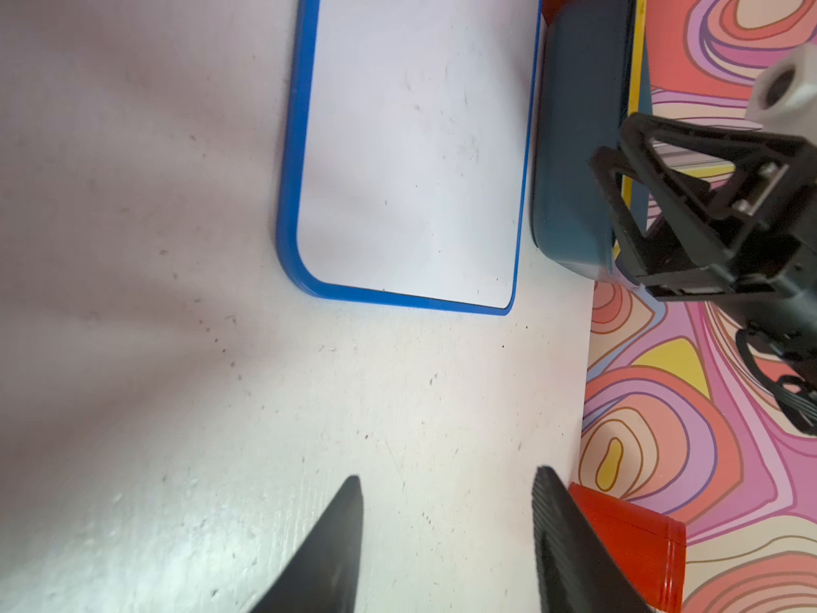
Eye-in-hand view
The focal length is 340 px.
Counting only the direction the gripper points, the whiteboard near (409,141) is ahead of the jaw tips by 0.12 m.
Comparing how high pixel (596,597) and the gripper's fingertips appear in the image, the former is lower.
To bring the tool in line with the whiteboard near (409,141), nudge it left.
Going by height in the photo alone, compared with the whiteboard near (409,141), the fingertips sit lower.
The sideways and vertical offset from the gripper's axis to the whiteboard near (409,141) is 0.01 m to the left and 0.08 m up.
